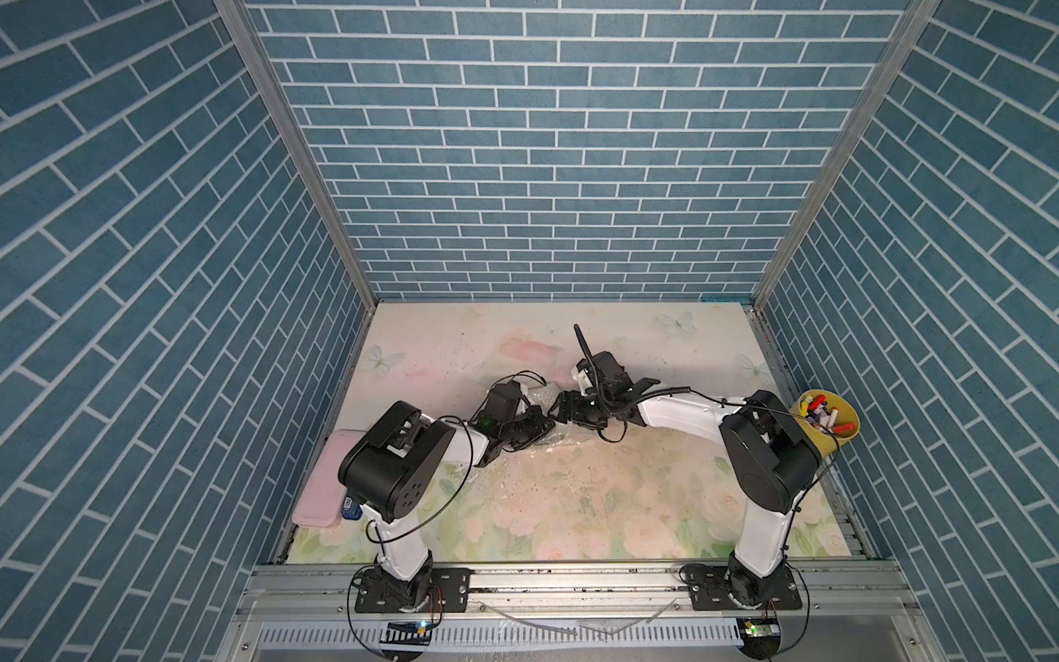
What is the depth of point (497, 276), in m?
1.198
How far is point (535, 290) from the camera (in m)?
1.251
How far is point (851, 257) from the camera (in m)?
0.893
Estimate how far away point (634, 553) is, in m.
0.795
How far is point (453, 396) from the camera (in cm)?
102.5
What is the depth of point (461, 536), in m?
0.815
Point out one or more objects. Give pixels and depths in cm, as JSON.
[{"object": "aluminium front rail", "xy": [271, 590], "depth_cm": 76.1}]
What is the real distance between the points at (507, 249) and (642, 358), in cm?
48.0
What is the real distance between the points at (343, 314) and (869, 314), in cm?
126.7
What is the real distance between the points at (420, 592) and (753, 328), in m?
1.070
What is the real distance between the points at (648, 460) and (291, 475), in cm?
79.0
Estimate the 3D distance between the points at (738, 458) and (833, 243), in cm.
71.8
